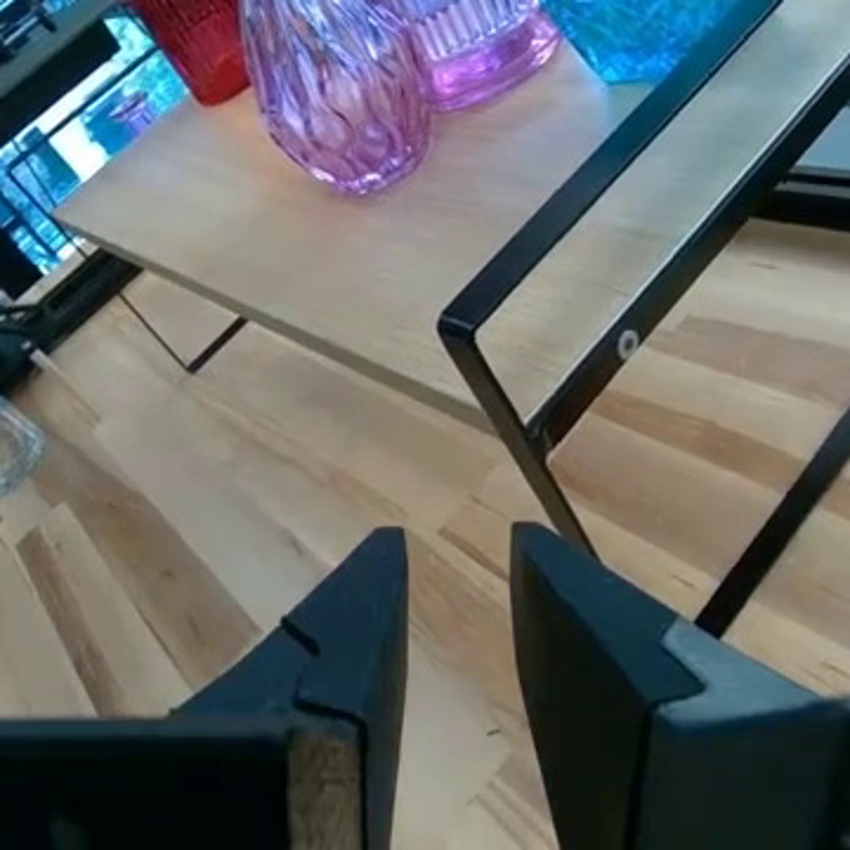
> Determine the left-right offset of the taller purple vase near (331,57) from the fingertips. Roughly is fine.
left: 0.03 m
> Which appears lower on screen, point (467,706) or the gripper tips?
point (467,706)
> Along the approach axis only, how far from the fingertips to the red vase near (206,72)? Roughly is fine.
0.39 m
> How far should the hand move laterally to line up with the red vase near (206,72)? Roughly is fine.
left: 0.11 m
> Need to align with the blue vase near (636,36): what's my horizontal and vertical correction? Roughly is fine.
right: 0.06 m / up: 0.08 m
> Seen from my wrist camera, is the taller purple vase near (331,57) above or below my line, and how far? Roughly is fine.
up: 0.08 m
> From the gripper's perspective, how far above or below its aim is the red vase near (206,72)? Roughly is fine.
up: 0.09 m
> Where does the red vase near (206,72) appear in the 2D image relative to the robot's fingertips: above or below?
above
